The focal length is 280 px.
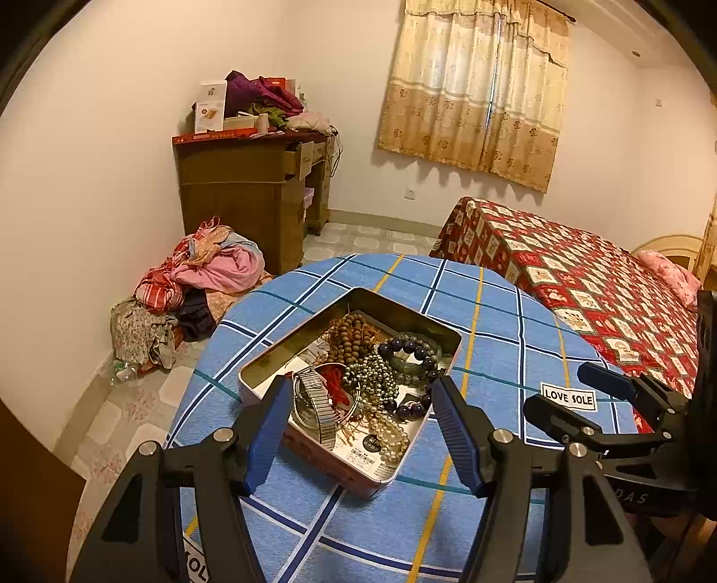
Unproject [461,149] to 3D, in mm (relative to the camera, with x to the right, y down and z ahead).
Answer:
(771, -1230, 1768)

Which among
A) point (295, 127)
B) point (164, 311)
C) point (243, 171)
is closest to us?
point (164, 311)

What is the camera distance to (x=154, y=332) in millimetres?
840

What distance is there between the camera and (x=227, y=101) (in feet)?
2.924

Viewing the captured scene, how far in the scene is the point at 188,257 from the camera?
3.281 ft

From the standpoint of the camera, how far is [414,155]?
1.858 metres

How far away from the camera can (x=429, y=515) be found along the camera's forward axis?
170 millimetres

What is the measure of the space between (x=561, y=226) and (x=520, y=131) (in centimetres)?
99.1

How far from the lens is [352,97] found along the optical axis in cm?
165.3

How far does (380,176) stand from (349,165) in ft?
0.889

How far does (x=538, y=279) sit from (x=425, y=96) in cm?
179.2

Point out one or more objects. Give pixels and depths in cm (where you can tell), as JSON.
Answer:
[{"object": "metallic bead string", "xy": [372, 377]}, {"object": "brown wooden bead string", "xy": [354, 334]}, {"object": "wooden desk", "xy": [251, 197], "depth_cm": 108.8}, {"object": "floor", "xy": [174, 383], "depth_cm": 85.5}, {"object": "steel watch band", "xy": [321, 406]}, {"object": "open pink tin", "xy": [330, 467], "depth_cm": 18.2}]

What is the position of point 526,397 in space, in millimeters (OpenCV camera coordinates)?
(201, 107, 282)

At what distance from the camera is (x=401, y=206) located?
2.201m

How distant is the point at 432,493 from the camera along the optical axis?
188 millimetres

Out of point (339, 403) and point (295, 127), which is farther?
point (295, 127)

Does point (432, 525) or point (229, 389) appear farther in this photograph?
point (229, 389)

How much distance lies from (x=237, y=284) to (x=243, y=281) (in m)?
0.030
